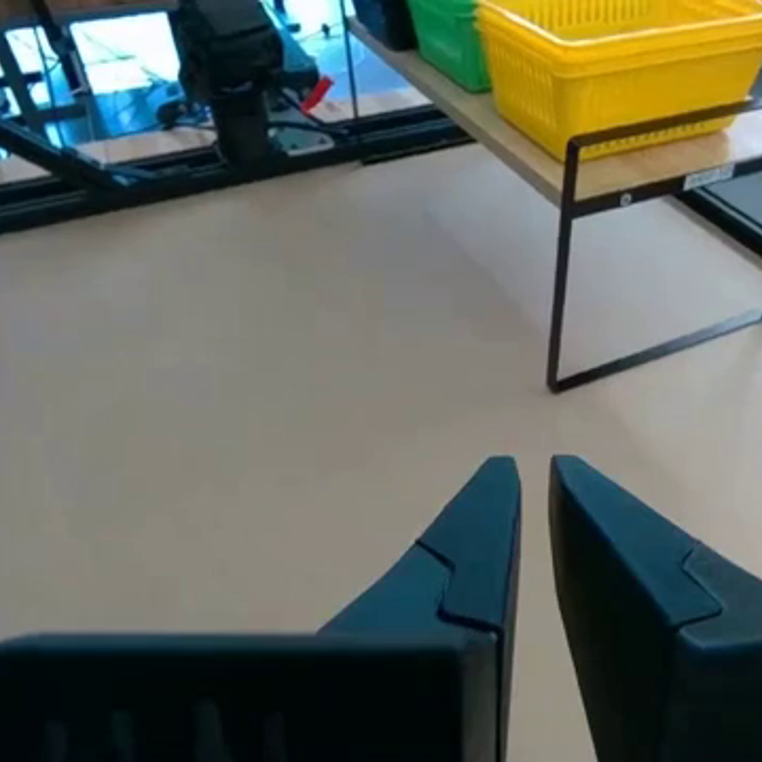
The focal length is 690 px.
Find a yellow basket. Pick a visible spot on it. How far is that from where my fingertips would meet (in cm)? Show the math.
Where the fingertips would meet: at (549, 497), depth: about 10.9 cm
Yellow basket: at (604, 64), depth: about 35.6 cm
Ahead = object depth - fingertip depth = 35.6 - 10.9 = 24.7 cm
Right of the fingertips: about 5.2 cm
Down from the fingertips: about -18.3 cm
Distance = sqrt(ahead^2 + right^2 + down^2) = sqrt(24.7^2 + 5.2^2 + (-18.3)^2) = 31.2 cm
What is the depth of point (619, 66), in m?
0.359
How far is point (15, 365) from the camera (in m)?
0.511
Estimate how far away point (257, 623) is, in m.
0.355
